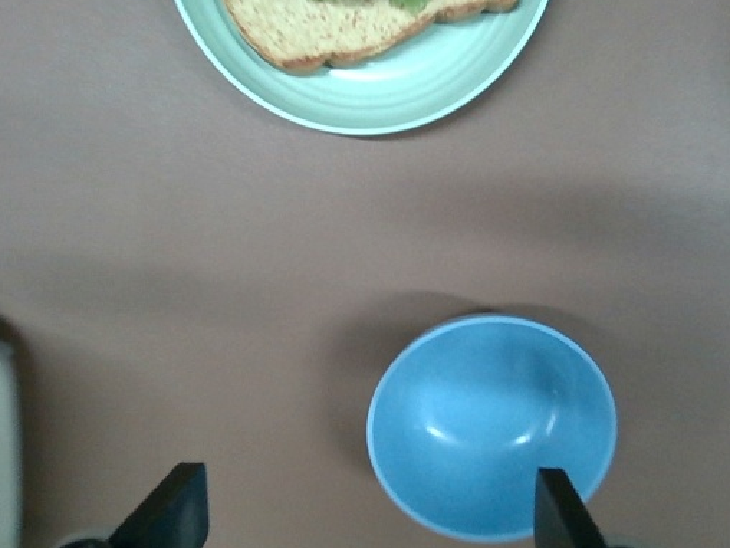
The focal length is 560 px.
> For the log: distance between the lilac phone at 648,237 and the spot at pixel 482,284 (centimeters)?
Lilac phone not found
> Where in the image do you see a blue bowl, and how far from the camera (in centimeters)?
492,426, 34.6 centimeters
